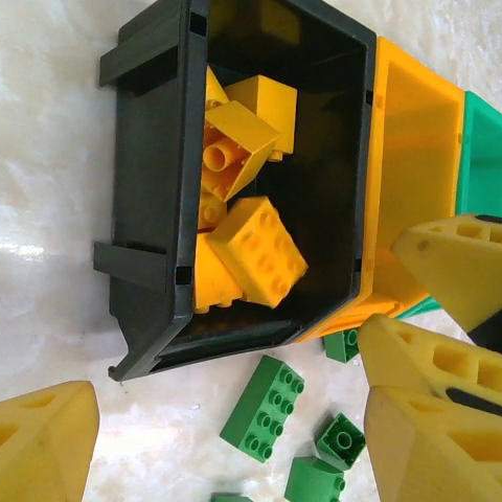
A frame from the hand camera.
**Tell me, which is farther from the gripper's fingertips: the black bin at [303, 44] or the orange-yellow bin at [417, 107]?**
the orange-yellow bin

**Given the location of the short green brick at [341, 443], what camera-frame translation (left/right, up/down, forward/back) would bring the orange-yellow bin at [417, 107] to it? Use millimeters.**
left by 40mm; down by 266mm; forward by 54mm

